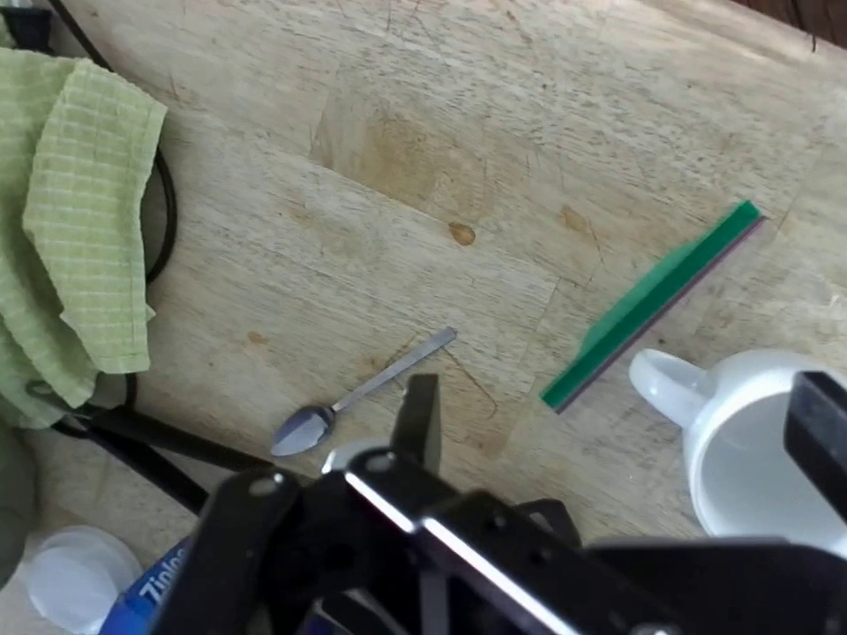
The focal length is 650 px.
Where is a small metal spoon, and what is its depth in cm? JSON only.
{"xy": [381, 378], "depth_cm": 41.7}
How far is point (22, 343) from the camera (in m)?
0.413
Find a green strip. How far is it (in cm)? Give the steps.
Position in the image: (655, 303)
Edges: (542, 401), (751, 203)
Size in pixels = sqrt((751 - 542)^2 + (401 - 203)^2) = 288 px
Actual size ≈ 16.6 cm
Distance from the camera = focal length * actual size / size in pixels = 650 * 16.6 / 288 = 37.5 cm
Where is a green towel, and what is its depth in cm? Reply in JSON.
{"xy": [92, 211], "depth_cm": 39.7}
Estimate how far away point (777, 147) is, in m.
0.350
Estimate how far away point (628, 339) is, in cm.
38.5
